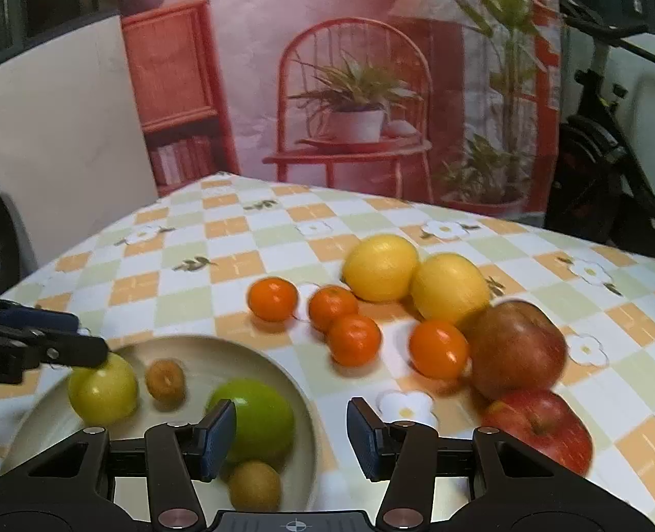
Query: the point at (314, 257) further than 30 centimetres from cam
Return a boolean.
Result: True
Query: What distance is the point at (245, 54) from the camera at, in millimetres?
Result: 793
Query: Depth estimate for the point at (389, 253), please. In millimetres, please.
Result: 299
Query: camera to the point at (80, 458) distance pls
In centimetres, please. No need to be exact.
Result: 7
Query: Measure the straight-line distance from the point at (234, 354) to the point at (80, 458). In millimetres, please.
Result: 176
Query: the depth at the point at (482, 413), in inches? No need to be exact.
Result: 8
